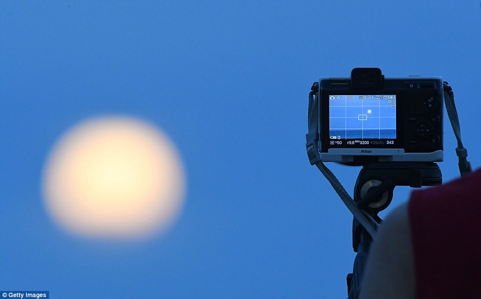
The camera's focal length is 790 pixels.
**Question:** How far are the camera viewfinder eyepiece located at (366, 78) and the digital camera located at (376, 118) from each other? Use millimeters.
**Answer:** 39 millimeters

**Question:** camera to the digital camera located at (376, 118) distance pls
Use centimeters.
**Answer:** 72.1 centimeters

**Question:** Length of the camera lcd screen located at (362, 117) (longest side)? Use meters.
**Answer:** 0.061 meters

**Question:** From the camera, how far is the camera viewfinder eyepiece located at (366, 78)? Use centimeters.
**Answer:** 72.7 centimeters

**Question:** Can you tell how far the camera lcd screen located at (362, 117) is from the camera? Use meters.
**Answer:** 0.722 meters

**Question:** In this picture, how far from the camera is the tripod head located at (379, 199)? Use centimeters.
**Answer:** 71.1 centimeters

